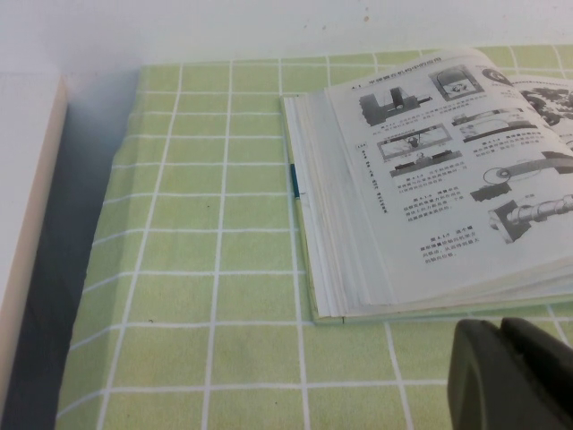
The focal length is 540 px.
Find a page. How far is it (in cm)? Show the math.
Position in the image: (460, 169)
Opposite edges: (365, 203), (558, 139)
Apparent size = sqrt((558 - 365)**2 + (203 - 139)**2) = 203 px
Physical size ~ 14.6 cm
Depth = focal length * physical size / apparent size = 540 * 14.6 / 203 = 38.8 cm
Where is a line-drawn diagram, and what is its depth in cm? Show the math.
Position in the image: (406, 143)
Opposite edges: (380, 151), (446, 132)
Apparent size = sqrt((446 - 380)**2 + (151 - 132)**2) = 69 px
Physical size ~ 5.3 cm
Depth = focal length * physical size / apparent size = 540 * 5.3 / 69 = 41.5 cm
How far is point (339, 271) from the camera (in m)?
0.352
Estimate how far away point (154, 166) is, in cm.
45.7
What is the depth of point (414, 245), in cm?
35.3
